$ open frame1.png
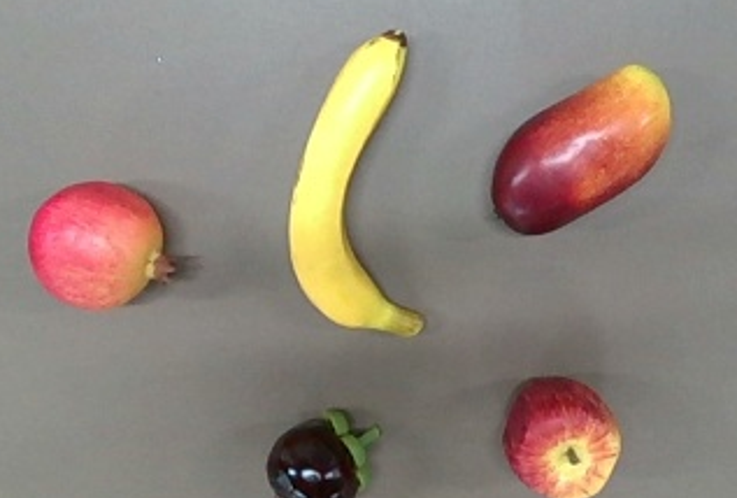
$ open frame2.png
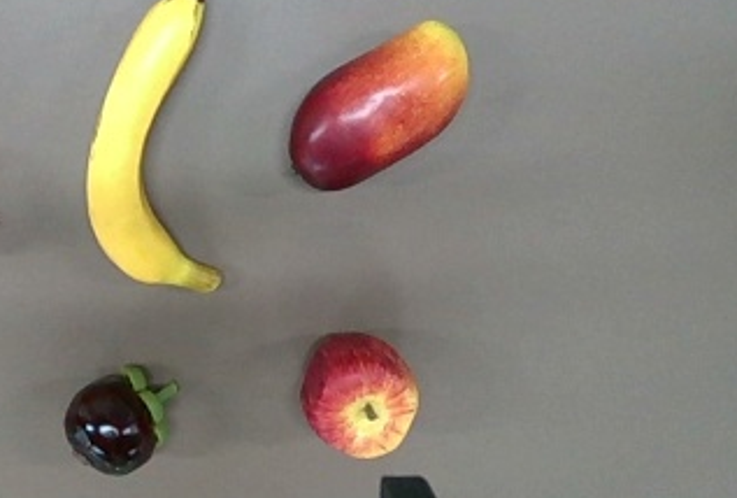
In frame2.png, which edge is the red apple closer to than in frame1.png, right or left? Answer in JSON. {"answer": "left"}
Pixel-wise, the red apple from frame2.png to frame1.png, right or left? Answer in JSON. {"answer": "right"}
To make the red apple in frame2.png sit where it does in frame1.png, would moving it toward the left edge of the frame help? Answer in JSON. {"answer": "no"}
